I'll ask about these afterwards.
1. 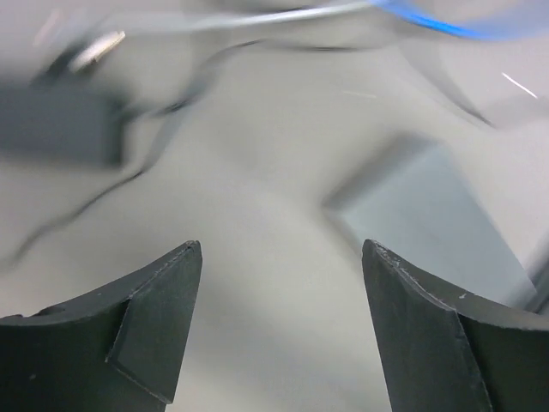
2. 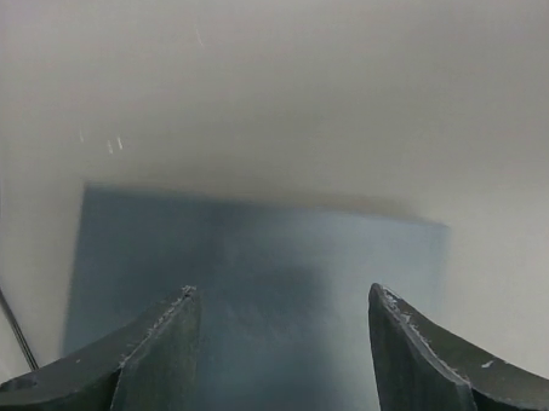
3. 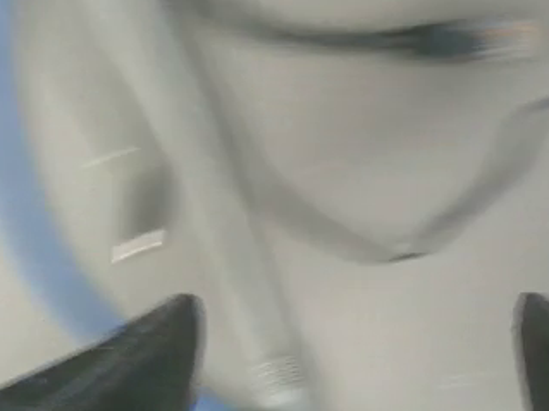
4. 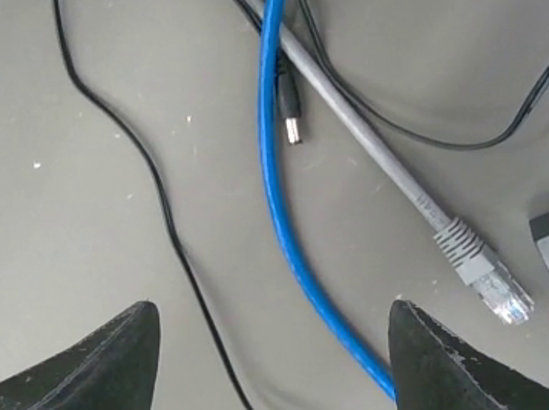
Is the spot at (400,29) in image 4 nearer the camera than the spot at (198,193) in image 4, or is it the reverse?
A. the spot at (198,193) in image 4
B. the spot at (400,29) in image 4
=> B. the spot at (400,29) in image 4
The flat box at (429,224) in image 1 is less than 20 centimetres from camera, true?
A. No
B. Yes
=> A. No
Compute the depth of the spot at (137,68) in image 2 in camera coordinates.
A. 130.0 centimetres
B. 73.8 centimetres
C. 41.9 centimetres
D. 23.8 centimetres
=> D. 23.8 centimetres
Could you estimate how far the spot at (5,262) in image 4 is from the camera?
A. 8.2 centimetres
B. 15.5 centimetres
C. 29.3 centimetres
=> C. 29.3 centimetres
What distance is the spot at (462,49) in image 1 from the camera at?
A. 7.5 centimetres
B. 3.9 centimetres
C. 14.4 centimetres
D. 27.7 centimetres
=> D. 27.7 centimetres
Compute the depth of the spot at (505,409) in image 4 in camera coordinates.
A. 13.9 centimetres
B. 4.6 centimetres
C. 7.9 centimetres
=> C. 7.9 centimetres
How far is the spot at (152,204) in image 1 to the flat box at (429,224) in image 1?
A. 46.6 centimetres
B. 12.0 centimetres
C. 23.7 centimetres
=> C. 23.7 centimetres
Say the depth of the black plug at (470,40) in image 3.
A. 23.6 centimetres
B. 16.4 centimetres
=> A. 23.6 centimetres
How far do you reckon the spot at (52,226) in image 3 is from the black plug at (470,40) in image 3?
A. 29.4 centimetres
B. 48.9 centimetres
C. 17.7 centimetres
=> C. 17.7 centimetres
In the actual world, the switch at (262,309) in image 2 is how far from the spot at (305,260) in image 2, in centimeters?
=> 2.8 centimetres.
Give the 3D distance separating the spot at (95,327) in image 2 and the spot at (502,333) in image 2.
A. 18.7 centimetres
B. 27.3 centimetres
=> A. 18.7 centimetres
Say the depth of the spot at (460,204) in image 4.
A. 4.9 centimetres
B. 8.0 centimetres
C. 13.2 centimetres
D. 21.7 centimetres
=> D. 21.7 centimetres
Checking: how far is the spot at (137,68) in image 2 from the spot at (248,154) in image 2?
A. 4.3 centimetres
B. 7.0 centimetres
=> B. 7.0 centimetres
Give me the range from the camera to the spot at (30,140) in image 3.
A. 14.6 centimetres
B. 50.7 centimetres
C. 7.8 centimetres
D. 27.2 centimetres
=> D. 27.2 centimetres
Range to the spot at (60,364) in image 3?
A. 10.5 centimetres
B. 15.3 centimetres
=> A. 10.5 centimetres
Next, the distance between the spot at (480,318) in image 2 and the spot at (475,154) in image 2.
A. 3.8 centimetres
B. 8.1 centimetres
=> B. 8.1 centimetres
